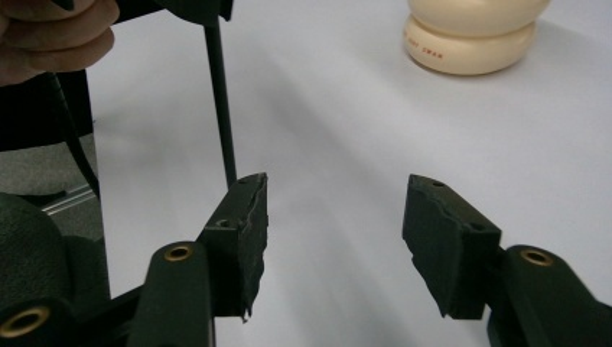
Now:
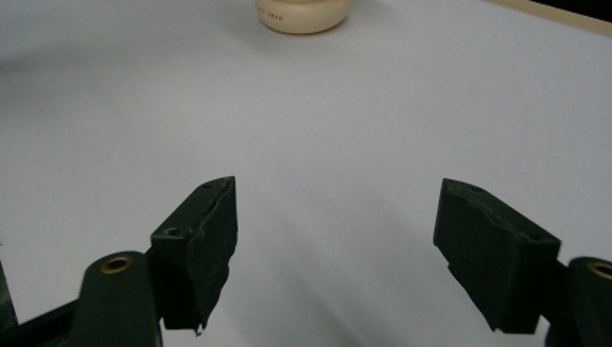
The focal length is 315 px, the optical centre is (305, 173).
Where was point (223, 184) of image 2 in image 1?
on the gripper
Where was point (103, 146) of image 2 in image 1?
hidden
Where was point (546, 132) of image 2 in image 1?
out of view
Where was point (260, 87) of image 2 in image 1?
[413, 151]
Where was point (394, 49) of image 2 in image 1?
[607, 110]
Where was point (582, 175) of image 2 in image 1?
out of view
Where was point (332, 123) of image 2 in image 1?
[524, 227]
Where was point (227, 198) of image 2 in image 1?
on the gripper
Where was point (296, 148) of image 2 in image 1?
hidden
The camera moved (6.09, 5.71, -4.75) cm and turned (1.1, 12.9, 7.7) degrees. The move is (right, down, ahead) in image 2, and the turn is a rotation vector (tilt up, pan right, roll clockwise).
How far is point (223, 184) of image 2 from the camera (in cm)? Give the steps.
Match in image 1: it moves with the camera, so can't triangulate
Depth ≈ 9.4 cm
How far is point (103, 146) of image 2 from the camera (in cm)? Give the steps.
Match in image 1: hidden, so can't triangulate
Depth ≈ 23.7 cm
